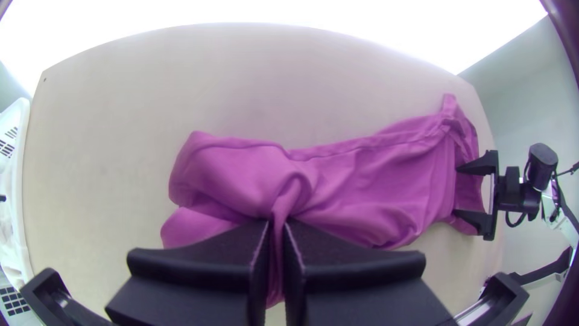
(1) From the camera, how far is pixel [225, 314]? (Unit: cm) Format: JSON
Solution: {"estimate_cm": 3.3}
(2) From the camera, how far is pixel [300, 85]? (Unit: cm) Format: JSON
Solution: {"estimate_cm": 23.5}
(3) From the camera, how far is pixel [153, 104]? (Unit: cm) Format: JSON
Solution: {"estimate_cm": 18.7}
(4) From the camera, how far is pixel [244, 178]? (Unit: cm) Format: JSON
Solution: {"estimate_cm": 10.7}
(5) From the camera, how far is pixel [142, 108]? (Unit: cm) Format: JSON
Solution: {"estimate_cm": 18.3}
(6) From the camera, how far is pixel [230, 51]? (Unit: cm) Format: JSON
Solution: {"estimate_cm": 22.3}
